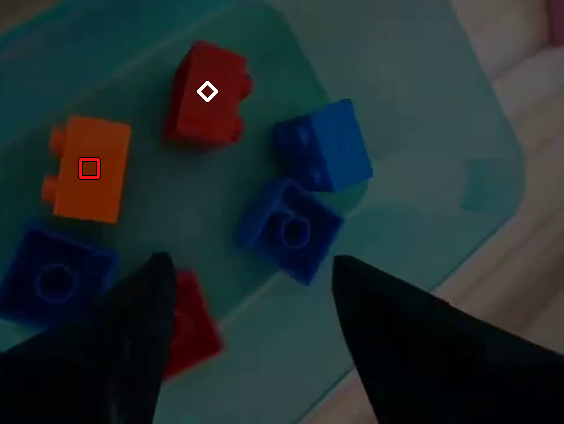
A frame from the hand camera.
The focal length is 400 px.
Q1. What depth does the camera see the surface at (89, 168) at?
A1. Approximately 12.3 cm

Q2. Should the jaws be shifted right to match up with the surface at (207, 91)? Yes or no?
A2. No

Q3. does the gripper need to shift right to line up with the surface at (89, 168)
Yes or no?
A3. No

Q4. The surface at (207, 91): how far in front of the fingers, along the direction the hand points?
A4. Approximately 4.2 cm

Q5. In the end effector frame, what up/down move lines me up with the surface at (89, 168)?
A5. Up by 2.4 cm

